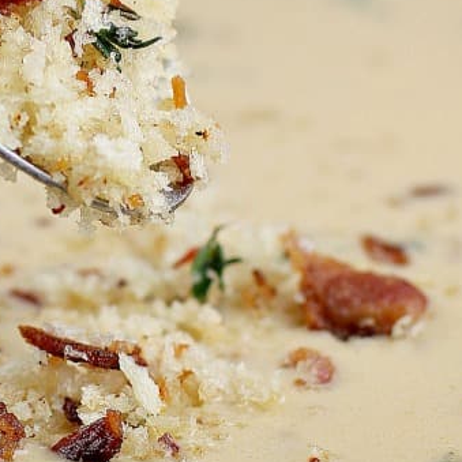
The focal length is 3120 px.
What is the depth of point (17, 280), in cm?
35.3
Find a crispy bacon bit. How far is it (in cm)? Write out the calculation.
Location: (352, 296)
Endpoints: (286, 252), (417, 319)
Apparent span = sqrt((417 - 286)^2 + (319 - 252)^2) = 147 px
Actual span: about 1.6 cm
Depth = focal length * actual span / apparent span = 3120 * 1.6 / 147 = 34.0 cm
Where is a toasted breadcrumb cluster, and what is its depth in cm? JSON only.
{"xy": [130, 349], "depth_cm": 32.5}
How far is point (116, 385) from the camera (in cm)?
32.1
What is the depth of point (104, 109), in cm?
31.2
